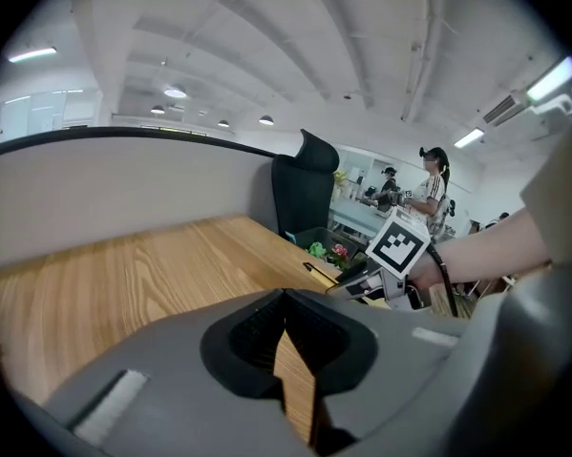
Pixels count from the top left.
Checking: how far is the spot at pixel x=324, y=128 from my camera right now, in millimetres? A rough figure will do. Say it as you would aloud.
four thousand four hundred ten millimetres

Estimate depth: the spot at pixel x=301, y=231. [millimetres] A rough figure will do. Say it as you would aloud.
seven hundred forty millimetres

The spot at pixel x=387, y=249 — depth, in millimetres? A rough figure will do. Say it as you would aloud.
one hundred sixty-four millimetres

the depth at the spot at pixel x=190, y=111, in millimetres? A rough figure will do. Say it as you would aloud.
three thousand nine hundred fifty-three millimetres

depth from camera for the spot at pixel x=183, y=214
[millimetres] A rough figure will do. Say it as you would aloud.
three hundred ninety millimetres

Can you measure the spot at pixel x=183, y=214 to the spot at pixel x=301, y=231, in millimetres? A rough figure will do. Say it as you would aloud.
five hundred thirty millimetres

